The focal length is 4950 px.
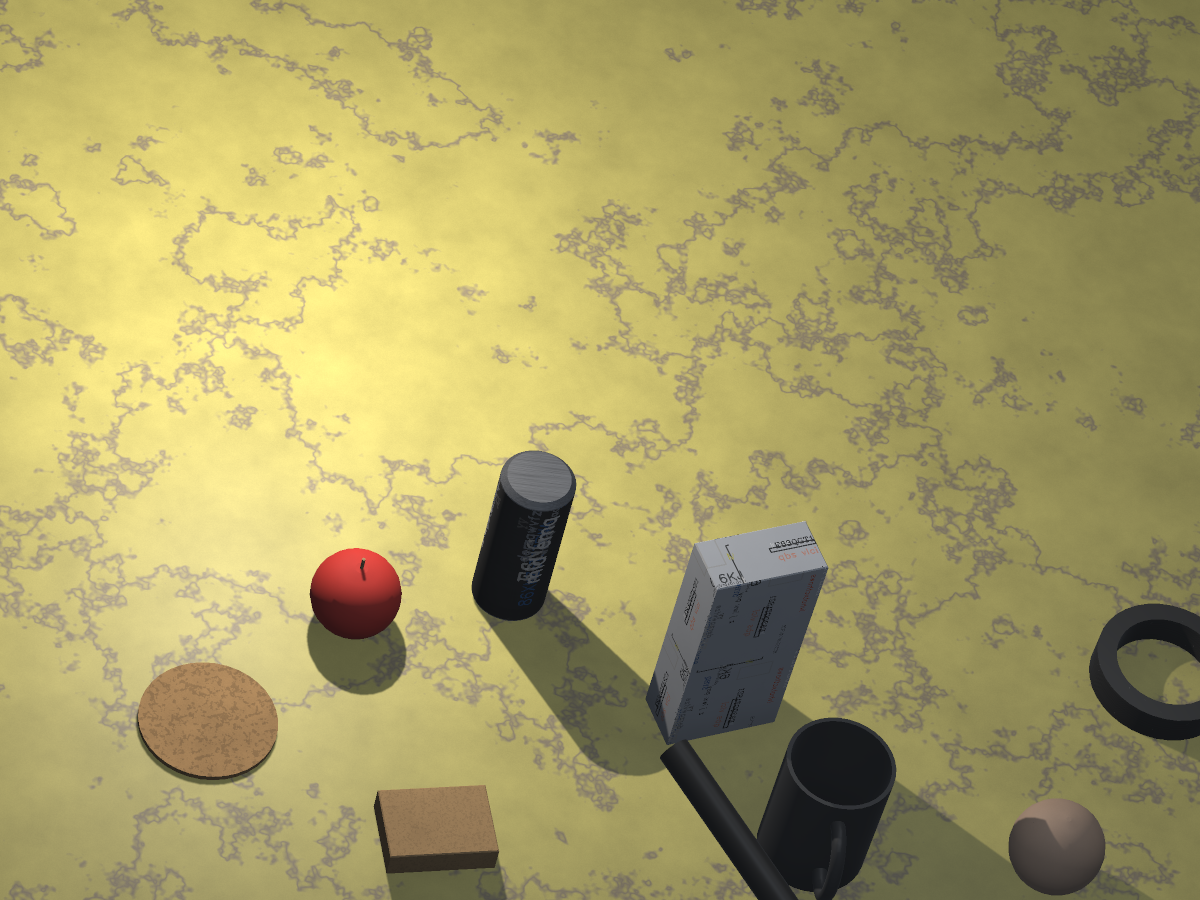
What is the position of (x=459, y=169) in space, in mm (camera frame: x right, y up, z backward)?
(-107, 213, -3753)

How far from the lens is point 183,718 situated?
11.086ft

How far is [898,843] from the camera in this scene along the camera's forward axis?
134.90 inches

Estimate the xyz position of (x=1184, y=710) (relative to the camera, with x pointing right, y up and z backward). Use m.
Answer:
(0.415, -0.185, -3.516)

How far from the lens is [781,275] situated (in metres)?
3.744

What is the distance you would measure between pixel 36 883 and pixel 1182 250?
1.090 metres

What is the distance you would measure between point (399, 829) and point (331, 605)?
6.96 inches

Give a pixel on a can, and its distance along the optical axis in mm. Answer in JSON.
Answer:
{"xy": [523, 535], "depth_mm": 3409}

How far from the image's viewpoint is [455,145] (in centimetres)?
376.8

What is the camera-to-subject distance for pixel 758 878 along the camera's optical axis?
3234 millimetres

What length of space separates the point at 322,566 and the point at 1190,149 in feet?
2.868

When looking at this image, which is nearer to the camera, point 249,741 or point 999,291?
point 249,741

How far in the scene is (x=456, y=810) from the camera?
335.1 cm

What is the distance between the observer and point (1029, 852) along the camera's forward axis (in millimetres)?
3381

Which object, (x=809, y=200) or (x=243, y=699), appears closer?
(x=243, y=699)

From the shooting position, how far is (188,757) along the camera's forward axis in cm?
335.9

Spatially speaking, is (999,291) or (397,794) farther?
(999,291)

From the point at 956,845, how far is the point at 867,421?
37.9 centimetres
